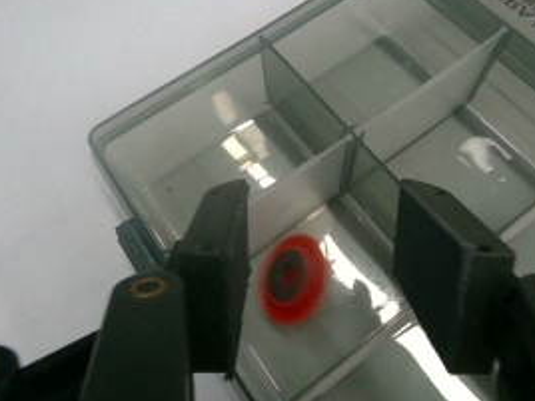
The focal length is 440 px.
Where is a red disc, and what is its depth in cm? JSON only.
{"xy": [294, 280], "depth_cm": 14.5}
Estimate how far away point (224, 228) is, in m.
0.080
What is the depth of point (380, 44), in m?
0.188
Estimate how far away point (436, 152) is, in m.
0.166
